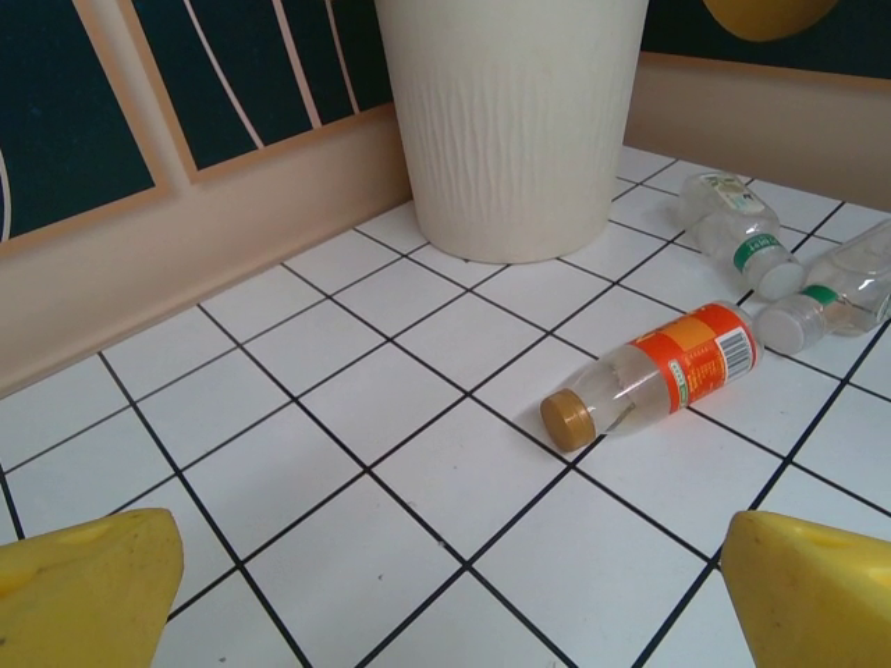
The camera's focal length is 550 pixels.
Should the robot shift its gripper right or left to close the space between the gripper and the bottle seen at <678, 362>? Right.
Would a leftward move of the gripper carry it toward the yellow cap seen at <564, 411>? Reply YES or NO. NO.
